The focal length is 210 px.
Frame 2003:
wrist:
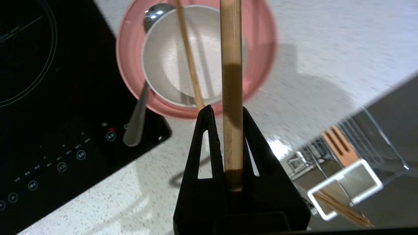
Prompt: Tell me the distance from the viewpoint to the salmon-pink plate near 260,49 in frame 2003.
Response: 271 millimeters

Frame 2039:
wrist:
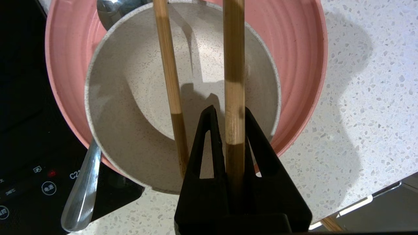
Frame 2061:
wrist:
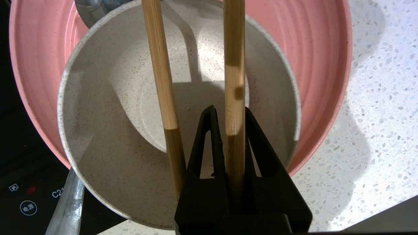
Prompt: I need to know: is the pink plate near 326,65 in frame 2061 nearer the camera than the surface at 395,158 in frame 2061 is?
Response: yep

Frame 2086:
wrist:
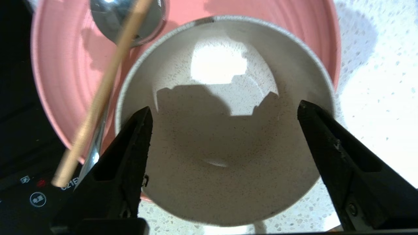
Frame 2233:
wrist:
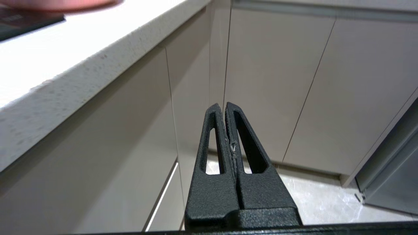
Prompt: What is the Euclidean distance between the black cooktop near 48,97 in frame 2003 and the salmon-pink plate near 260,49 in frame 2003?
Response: 301 millimeters

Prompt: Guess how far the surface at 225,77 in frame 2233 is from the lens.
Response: 840 millimeters

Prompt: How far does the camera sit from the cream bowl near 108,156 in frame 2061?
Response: 125 millimeters

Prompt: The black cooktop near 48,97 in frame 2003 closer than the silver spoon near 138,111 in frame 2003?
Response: nope

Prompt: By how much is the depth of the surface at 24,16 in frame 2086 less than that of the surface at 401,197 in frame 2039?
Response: 320 millimeters

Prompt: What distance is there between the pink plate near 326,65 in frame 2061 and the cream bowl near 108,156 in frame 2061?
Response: 148 millimeters

